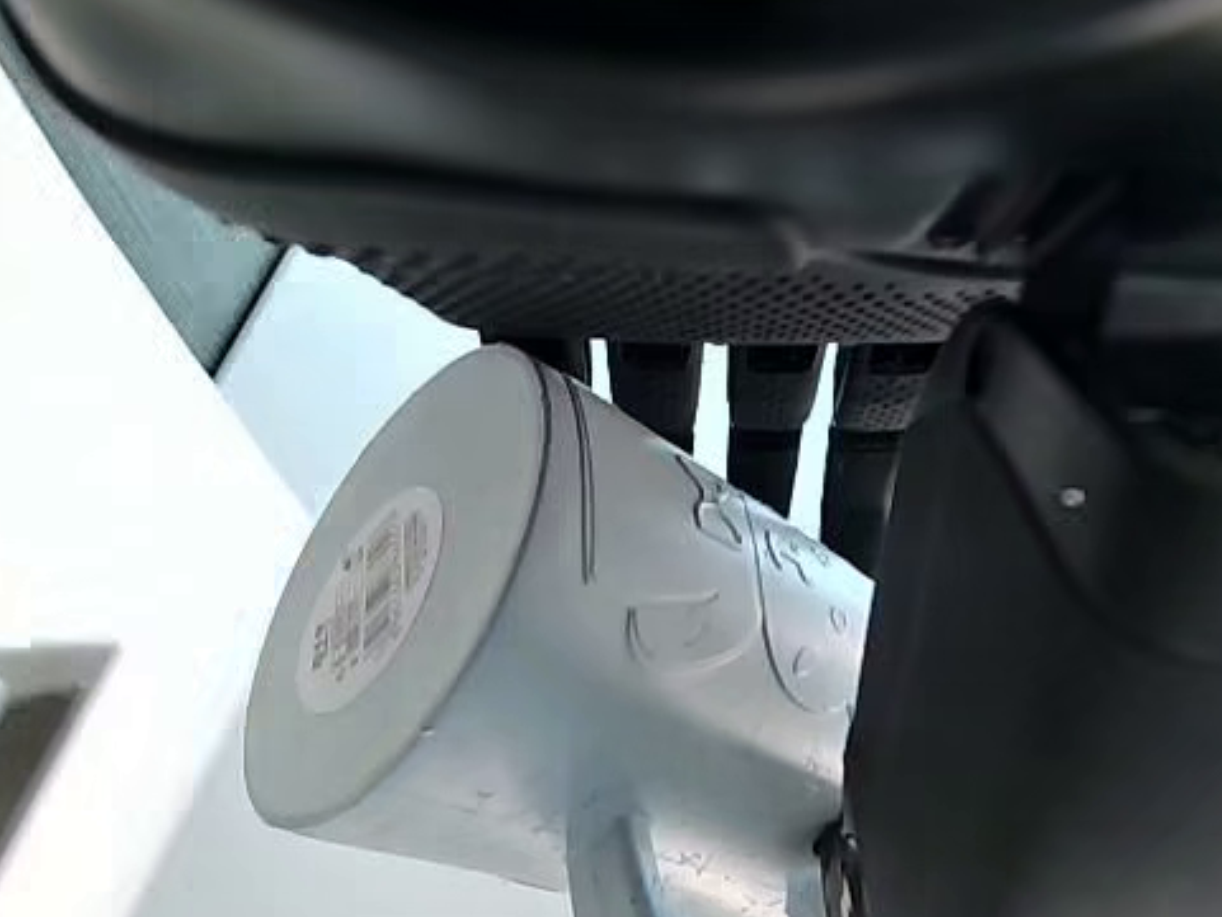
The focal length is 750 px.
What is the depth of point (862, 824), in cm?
6.9
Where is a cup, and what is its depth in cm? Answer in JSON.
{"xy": [527, 654], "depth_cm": 7.4}
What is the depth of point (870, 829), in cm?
6.9
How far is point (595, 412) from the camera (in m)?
0.086
